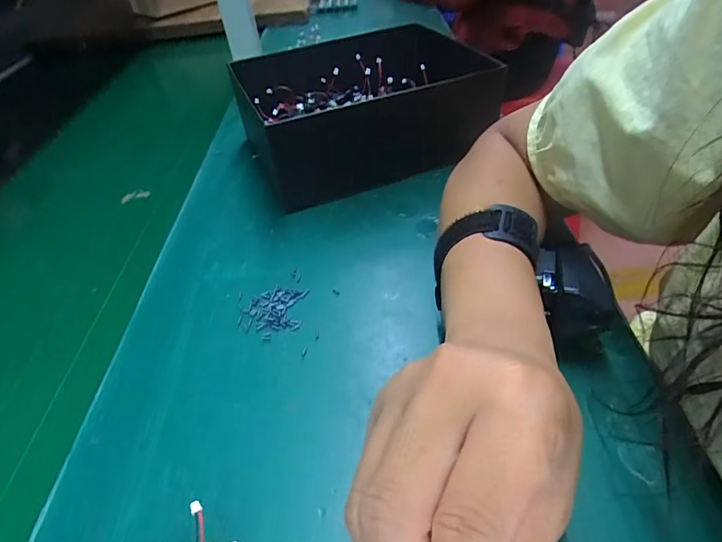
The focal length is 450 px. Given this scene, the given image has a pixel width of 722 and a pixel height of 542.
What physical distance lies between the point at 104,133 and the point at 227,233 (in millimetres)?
1035

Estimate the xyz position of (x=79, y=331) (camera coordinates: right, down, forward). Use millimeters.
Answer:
(-682, 146, 1098)

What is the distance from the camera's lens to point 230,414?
273 millimetres

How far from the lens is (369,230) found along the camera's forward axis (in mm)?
396

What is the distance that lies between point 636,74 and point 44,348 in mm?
1206

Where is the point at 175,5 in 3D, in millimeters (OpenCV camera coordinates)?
(-358, -513, 876)

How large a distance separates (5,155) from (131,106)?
351mm

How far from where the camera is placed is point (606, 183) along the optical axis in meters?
0.254

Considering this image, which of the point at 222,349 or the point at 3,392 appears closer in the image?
the point at 222,349

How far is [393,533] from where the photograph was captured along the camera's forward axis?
11.0 centimetres

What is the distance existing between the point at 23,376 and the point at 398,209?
102.5cm

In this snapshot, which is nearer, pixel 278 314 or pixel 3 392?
pixel 278 314

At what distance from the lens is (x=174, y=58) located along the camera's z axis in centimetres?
103.7

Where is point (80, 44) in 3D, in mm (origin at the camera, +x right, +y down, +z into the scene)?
(-633, -511, 1023)

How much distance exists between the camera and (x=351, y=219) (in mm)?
407

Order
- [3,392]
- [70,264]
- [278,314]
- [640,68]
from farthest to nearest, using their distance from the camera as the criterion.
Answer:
[70,264], [3,392], [278,314], [640,68]

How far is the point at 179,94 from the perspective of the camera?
112.6 cm

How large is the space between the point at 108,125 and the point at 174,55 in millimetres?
313

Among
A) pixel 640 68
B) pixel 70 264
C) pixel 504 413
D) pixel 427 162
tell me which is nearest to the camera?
pixel 504 413

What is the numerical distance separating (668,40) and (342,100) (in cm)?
33.4

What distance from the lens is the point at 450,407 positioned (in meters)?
0.125

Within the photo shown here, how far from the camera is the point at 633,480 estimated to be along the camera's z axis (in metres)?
0.224

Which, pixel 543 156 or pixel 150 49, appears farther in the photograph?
pixel 150 49
